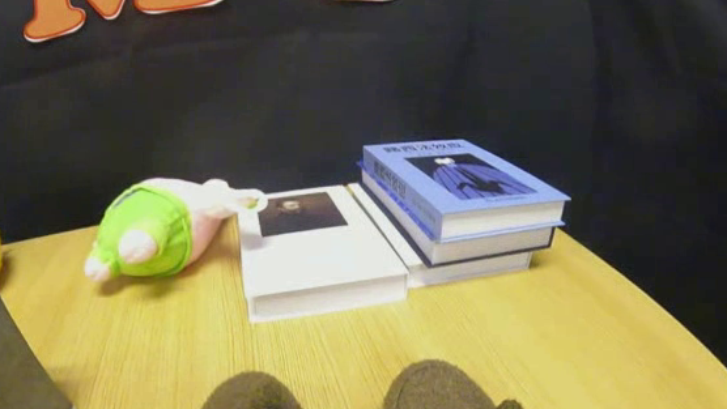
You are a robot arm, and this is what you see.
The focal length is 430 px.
the white book seen at (323, 255) distance to camera ... 43.1cm
pixel (228, 370)/pixel (179, 122) farther from lens ... Pixel (179, 122)
range to pixel (536, 386) ... 29.5cm
range to pixel (188, 307) ... 39.4cm
pixel (536, 386) to pixel (228, 370) dist ... 25.3cm
